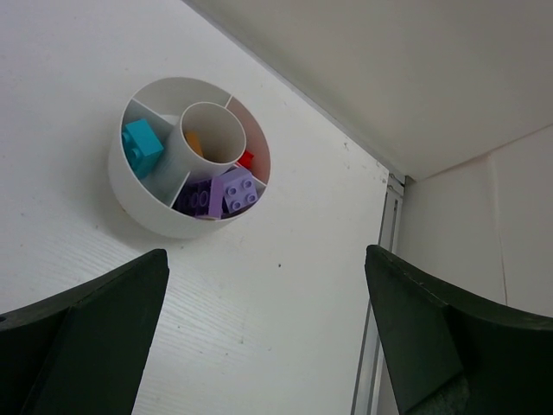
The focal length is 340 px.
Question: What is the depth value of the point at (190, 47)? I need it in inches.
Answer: 18 inches or so.

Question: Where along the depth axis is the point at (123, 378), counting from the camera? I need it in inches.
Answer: The camera is 4 inches from the point at (123, 378).

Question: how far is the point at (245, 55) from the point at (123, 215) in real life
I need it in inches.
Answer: approx 13 inches

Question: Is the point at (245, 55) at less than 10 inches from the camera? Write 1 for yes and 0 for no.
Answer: 0

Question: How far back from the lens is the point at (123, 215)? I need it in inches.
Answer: 14 inches, roughly.

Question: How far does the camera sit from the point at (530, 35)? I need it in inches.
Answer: 17 inches or so.

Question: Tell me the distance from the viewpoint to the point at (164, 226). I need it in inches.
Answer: Estimated at 12 inches.

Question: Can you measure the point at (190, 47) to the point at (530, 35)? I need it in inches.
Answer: My estimate is 17 inches.

